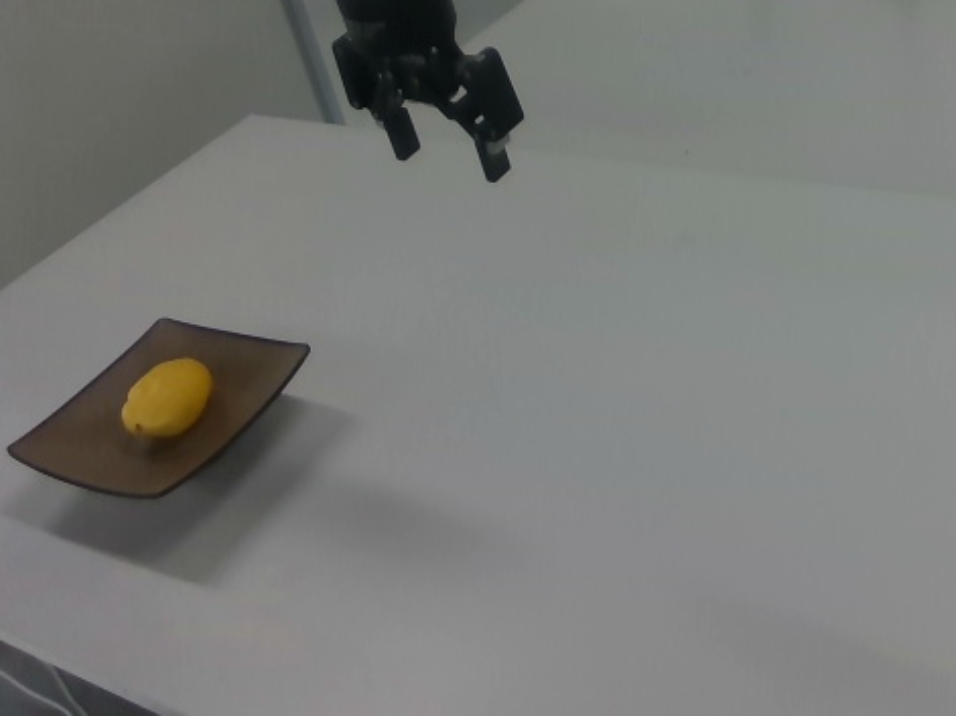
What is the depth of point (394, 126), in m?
0.935
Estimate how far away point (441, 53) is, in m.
0.846
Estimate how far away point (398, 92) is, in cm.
89.5
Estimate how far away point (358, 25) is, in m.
0.826
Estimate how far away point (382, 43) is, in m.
0.829
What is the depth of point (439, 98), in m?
0.862
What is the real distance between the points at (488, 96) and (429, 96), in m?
0.050
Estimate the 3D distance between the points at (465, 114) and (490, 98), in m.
0.031
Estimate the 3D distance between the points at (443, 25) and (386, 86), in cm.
7.6
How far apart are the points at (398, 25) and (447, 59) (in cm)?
4.6
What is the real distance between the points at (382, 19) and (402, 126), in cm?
14.0
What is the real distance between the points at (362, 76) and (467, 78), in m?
0.122
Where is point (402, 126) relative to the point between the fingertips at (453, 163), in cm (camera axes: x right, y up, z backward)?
-4.0, 2.8, -0.9
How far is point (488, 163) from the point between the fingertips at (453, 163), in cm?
5.3
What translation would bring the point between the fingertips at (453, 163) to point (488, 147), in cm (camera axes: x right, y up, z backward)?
3.3, 0.9, 4.9
